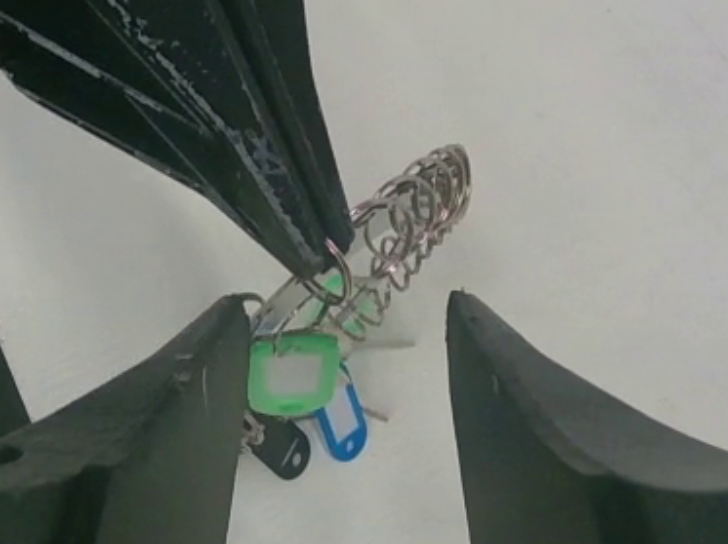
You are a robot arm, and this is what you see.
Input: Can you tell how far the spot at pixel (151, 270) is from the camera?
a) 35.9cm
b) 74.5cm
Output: a
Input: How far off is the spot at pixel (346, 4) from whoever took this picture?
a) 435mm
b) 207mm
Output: a
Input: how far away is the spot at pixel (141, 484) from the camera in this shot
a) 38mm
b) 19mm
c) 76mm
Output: c
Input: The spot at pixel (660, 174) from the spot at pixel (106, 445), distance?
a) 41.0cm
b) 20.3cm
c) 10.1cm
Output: a
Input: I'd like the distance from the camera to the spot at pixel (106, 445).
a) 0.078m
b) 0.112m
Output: a
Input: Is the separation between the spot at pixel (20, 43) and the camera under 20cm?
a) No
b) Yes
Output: b
